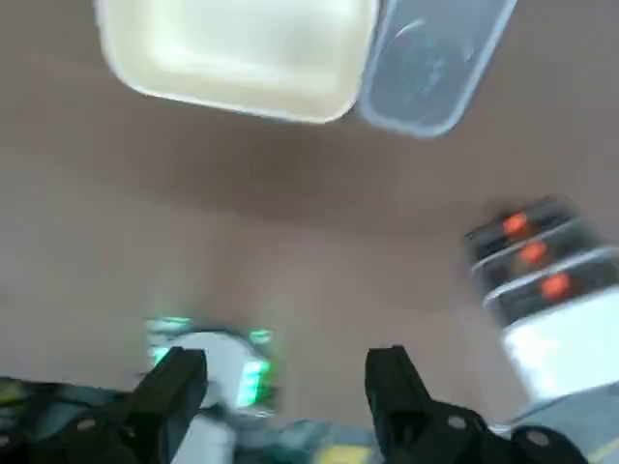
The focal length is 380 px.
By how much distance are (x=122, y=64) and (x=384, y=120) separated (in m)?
0.259

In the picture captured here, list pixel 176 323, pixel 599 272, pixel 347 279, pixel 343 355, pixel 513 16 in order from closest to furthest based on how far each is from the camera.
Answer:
1. pixel 513 16
2. pixel 599 272
3. pixel 347 279
4. pixel 176 323
5. pixel 343 355

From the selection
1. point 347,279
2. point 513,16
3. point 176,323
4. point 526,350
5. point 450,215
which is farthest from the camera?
point 176,323

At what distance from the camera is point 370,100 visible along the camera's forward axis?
15.70 inches

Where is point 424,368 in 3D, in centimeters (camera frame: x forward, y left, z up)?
(70.4, -21.1, -25.1)

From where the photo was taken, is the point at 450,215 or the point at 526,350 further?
the point at 450,215

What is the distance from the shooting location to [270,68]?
341 mm

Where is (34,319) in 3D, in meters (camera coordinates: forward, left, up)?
(0.638, 0.479, -0.144)

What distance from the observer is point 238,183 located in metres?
0.465

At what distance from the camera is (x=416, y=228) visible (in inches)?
19.87

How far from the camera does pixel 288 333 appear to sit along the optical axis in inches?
25.53

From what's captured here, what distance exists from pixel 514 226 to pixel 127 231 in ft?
1.671

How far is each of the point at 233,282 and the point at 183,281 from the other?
0.255 feet

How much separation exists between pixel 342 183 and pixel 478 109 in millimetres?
171

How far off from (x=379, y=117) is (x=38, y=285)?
0.575m

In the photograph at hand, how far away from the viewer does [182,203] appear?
1.591ft

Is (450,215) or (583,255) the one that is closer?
(583,255)

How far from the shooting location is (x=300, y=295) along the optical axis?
0.588 meters

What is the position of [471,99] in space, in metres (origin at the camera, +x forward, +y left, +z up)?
(0.398, -0.170, 0.147)

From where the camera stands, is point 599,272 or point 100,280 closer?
point 599,272

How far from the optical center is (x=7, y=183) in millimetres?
470

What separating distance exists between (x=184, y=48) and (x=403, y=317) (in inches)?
19.35

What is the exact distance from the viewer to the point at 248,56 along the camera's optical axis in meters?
0.336
